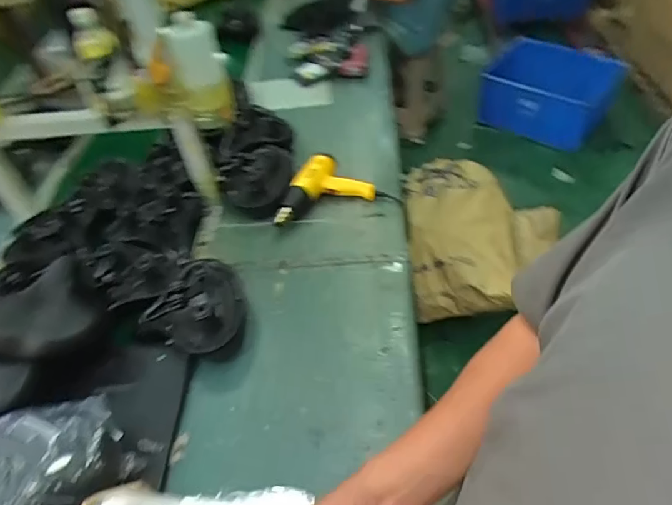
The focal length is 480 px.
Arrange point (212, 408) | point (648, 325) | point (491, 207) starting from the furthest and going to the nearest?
point (491, 207) > point (212, 408) > point (648, 325)

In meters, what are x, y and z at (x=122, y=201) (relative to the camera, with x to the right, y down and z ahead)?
(-0.604, -0.144, 1.357)

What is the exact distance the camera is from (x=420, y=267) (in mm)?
1701

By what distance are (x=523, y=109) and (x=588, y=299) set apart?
2462mm

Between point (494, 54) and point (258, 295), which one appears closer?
point (258, 295)

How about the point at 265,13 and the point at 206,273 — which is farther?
the point at 265,13

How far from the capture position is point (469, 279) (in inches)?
63.18

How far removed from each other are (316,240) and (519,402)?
3.166ft

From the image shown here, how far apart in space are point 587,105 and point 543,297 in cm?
250.5

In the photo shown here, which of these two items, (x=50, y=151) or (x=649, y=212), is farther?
(x=50, y=151)

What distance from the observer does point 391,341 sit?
3.259 feet

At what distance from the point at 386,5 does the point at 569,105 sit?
1.089 metres

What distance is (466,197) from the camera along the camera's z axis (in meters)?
1.791

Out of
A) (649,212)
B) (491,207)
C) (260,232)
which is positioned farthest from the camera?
(491,207)

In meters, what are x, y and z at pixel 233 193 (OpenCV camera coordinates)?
(-0.272, -0.157, 1.277)

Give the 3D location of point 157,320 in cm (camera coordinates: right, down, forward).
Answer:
(-38.0, 14.6, 102.0)

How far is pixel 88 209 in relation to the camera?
1289mm

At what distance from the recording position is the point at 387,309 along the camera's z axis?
1064 mm

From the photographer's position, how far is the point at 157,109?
105.6 centimetres

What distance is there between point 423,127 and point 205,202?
162.3 cm

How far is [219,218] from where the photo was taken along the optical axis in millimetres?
1258

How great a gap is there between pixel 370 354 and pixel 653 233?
0.765 meters

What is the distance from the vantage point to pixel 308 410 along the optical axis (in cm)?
88.5
